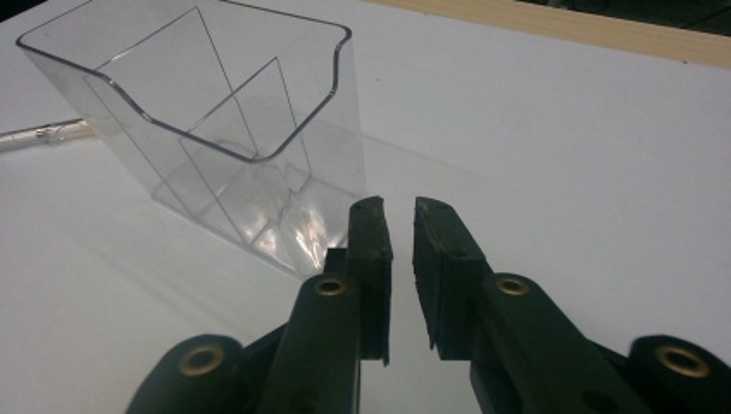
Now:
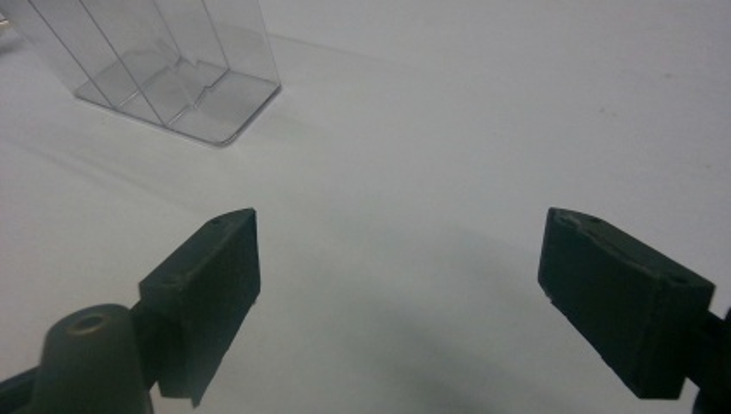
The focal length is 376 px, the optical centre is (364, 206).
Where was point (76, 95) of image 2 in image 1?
[153, 197]
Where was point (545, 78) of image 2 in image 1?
[662, 209]
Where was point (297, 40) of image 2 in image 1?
[377, 136]
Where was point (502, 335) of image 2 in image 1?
out of view
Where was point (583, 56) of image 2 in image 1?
[704, 180]
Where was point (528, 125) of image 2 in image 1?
[651, 274]
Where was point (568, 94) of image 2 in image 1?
[692, 233]
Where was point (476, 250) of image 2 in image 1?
out of view
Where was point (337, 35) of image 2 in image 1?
[420, 132]
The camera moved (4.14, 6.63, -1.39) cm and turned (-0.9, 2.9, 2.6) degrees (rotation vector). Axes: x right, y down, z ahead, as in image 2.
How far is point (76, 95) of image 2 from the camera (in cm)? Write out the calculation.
Match in image 1: (153, 197)
Lens distortion: small
Without the rotation = (153, 197) rotated by (0.9, -2.9, -2.6) degrees = (127, 201)
Shift in y = 201 - 95 = 106 px
Pixels from centre = 201 - 206 = -5 px
Depth = (focal length * move down - pixels from centre * move ahead) / shift = (376 * 6.63 - (-5) * (-1.39)) / 106 = (2492.88 - 6.95) / 106 = 2485.93 / 106 = 23.5 cm
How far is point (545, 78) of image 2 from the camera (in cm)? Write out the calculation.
Match in image 1: (662, 209)
Lens distortion: small
Without the rotation = (662, 209) rotated by (0.9, -2.9, -2.6) degrees = (632, 190)
Shift in y = 190 - 78 = 112 px
Pixels from centre = 190 - 206 = -16 px
Depth = (focal length * move down - pixels from centre * move ahead) / shift = (376 * 6.63 - (-16) * (-1.39)) / 112 = (2492.88 - 22.24) / 112 = 2470.64 / 112 = 22.1 cm
